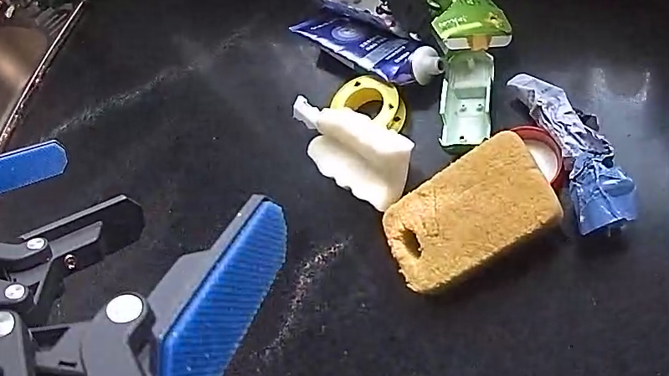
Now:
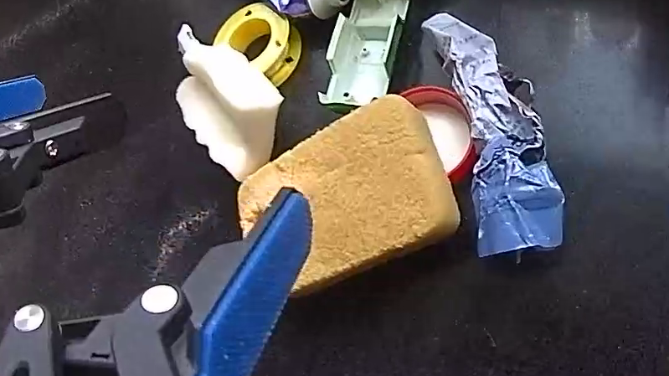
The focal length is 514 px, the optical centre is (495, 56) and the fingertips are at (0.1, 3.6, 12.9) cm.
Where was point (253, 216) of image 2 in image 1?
[397, 234]
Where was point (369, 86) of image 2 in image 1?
[475, 131]
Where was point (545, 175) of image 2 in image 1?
[620, 173]
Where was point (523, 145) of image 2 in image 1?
[601, 156]
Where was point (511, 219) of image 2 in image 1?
[603, 203]
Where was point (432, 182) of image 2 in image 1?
[547, 185]
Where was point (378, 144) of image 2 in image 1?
[503, 165]
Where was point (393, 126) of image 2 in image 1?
[513, 151]
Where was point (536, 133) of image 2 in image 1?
[608, 148]
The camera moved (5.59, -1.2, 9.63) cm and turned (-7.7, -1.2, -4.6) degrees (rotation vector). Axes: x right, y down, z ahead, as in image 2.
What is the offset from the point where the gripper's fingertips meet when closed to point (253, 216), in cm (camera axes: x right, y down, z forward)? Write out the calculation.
Same point in image 1: (397, 234)
Lens distortion: too large to triangulate
Depth ≈ 21.8 cm
Right of the camera ≈ -11.6 cm
Down from the camera ≈ 7.7 cm
Offset = (right, down, depth) - fingertips = (-11.6, 7.7, 21.8) - (0.1, 3.6, 12.9) = (-11.7, 4.1, 8.9) cm
Would the fingertips close on that exact spot? no
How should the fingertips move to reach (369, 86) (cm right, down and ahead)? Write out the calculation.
Same point in image 1: (475, 131)
Lens distortion: small
Corrected for the turn = (475, 131) rotated by (7.7, 1.2, 4.6) degrees = (483, 60)
Parallax in x = 483 - 369 = 114 px
Pixels from centre = 483 - 495 = -12 px
Depth = (focal length * move right - pixels from centre * move ahead) / parallax = (514 * 5.59 - (-12) * 9.63) / 114 = (2873.26 - (-115.56)) / 114 = 2988.82 / 114 = 26.2 cm
Right of the camera = (x - centre x) * depth / focal length = (369 - 495) * 26.2 / 514 = -6.4 cm
Down from the camera = (y - centre y) * depth / focal length = (86 - 56) * 26.2 / 514 = 1.5 cm
Offset = (right, down, depth) - fingertips = (-6.4, 1.5, 26.2) - (0.1, 3.6, 12.9) = (-6.5, -2.1, 13.3) cm
Would the fingertips close on that exact spot? no
